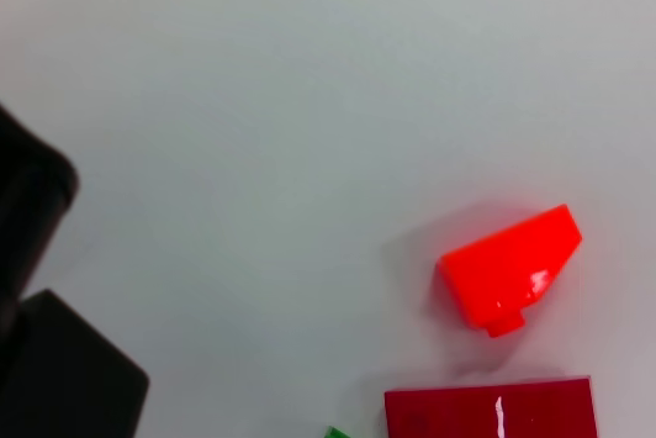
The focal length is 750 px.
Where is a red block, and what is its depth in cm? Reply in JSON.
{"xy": [530, 416], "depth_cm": 17.5}
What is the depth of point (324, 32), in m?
0.207
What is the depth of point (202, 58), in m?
0.211
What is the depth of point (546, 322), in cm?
19.0
